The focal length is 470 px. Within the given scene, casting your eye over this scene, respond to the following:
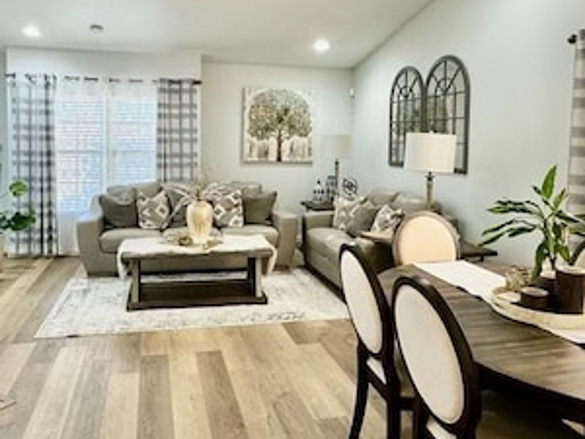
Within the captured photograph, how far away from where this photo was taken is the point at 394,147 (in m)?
5.35

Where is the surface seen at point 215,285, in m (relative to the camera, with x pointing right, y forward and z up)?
(-0.73, 4.36, -0.56)

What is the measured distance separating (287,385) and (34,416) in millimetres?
1327

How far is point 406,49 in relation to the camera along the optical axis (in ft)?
16.4

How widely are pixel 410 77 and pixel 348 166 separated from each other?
1.74 metres

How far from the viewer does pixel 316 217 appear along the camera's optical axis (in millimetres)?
5287

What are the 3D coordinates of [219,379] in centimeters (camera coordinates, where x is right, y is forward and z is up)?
(-44, 286, -90)

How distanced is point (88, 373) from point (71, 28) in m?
3.63

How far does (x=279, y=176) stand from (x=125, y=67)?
242cm

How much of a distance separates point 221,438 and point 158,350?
107 cm

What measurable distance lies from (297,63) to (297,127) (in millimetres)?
850

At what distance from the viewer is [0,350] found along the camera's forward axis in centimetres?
311

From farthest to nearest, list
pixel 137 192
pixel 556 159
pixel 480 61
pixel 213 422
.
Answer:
pixel 137 192 → pixel 480 61 → pixel 556 159 → pixel 213 422

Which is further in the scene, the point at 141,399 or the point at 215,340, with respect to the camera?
the point at 215,340

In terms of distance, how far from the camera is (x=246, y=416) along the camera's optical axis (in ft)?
8.25

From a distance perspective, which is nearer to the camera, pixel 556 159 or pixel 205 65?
pixel 556 159

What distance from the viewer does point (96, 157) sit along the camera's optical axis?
18.4 ft

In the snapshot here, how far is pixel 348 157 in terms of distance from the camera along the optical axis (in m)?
6.30

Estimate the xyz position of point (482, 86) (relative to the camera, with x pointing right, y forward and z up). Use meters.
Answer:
(1.57, 3.95, 1.14)

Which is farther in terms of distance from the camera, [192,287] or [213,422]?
[192,287]

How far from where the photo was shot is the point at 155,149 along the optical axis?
18.9 ft

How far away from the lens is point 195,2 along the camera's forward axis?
4.24 meters

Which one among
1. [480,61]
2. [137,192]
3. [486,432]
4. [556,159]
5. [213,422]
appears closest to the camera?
[486,432]
